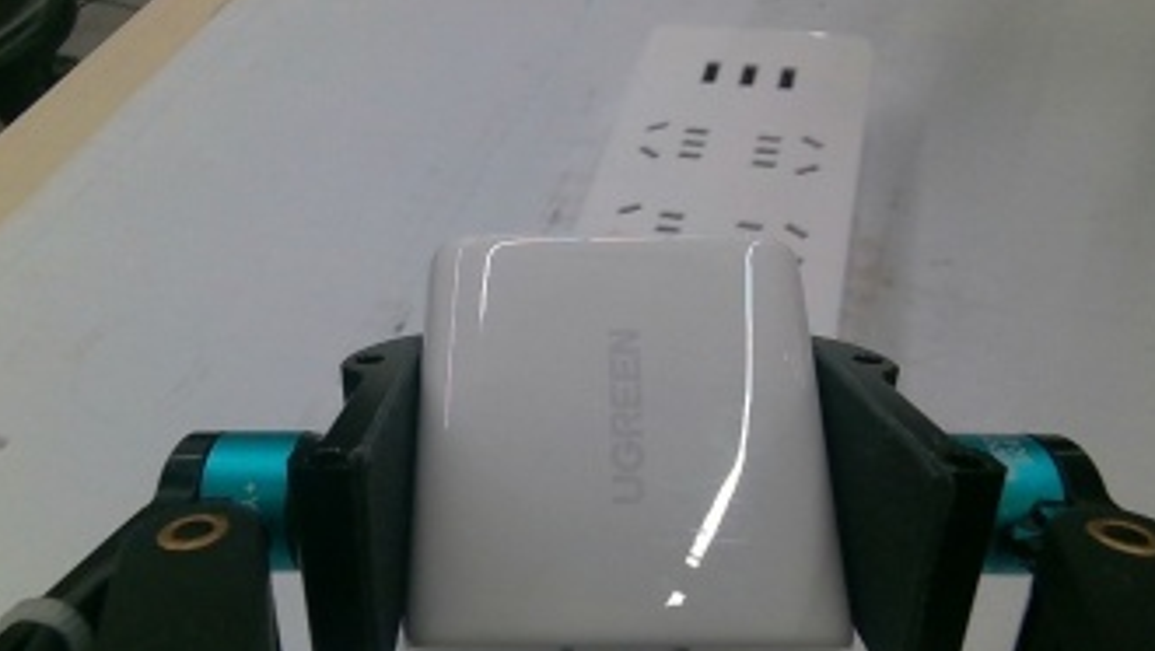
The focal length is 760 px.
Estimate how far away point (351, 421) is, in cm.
8.2
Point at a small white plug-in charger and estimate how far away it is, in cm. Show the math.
Position in the image: (628, 519)
Edges: (421, 447), (820, 447)
Apparent size = 820 - 421 = 399 px
Actual size ≈ 4.8 cm
Depth = focal length · actual size / apparent size = 760 · 4.8 / 399 = 9.1 cm
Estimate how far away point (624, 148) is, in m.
0.273
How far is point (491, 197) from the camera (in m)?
0.311
